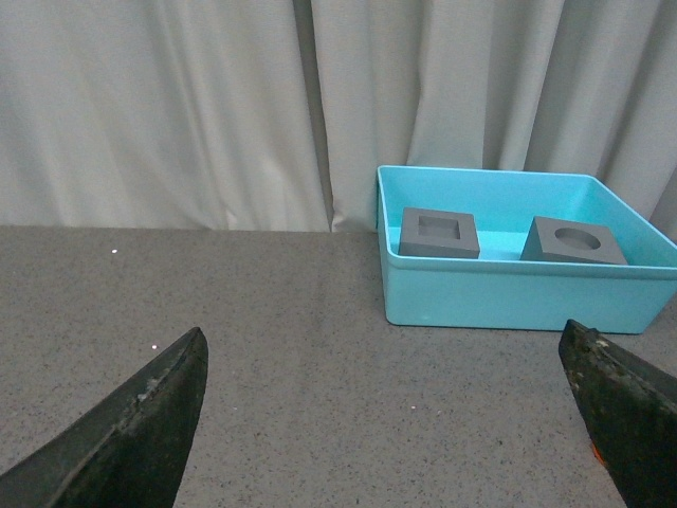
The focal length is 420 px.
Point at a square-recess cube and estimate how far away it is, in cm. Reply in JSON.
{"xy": [434, 233], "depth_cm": 51.7}
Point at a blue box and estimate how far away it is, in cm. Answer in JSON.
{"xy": [497, 290], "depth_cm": 44.7}
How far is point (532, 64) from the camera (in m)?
0.53
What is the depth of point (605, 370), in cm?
8.4
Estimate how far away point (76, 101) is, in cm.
54.8
